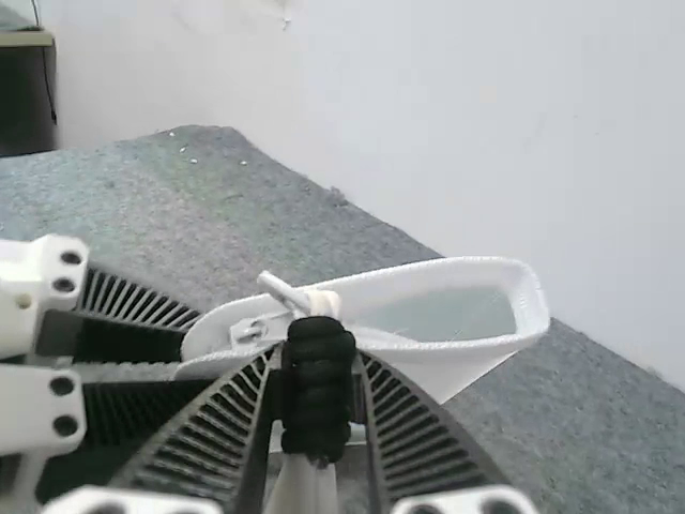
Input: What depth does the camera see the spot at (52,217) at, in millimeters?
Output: 507 mm.
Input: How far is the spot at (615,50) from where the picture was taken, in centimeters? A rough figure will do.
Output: 41 cm.
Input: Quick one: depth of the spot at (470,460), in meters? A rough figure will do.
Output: 0.09 m.
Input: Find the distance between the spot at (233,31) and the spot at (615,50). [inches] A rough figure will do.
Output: 20 in.
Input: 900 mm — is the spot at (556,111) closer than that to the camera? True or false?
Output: True.
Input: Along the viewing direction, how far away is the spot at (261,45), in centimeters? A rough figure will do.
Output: 67 cm.
